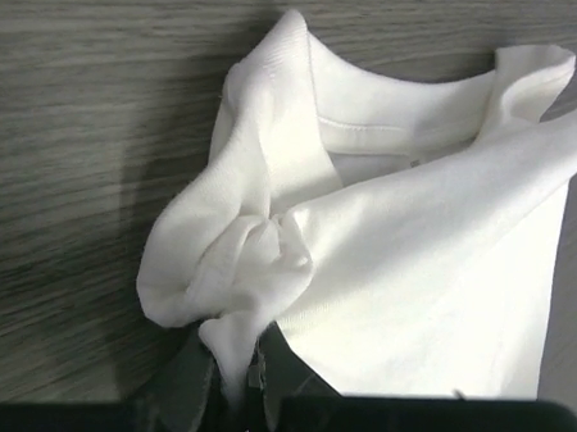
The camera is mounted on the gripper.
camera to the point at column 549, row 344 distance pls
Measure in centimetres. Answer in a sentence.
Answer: The point at column 549, row 344 is at a depth of 43.3cm.
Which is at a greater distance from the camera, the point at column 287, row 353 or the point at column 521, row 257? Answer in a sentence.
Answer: Given the point at column 287, row 353 and the point at column 521, row 257, the farther one from the lens is the point at column 521, row 257.
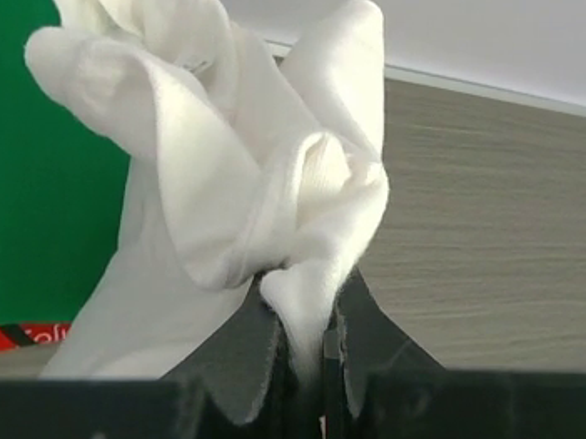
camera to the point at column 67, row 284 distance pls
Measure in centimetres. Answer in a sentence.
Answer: The point at column 67, row 284 is at a depth of 36.3cm.
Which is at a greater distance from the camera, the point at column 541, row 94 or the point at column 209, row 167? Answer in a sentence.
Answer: Given the point at column 541, row 94 and the point at column 209, row 167, the farther one from the lens is the point at column 541, row 94.
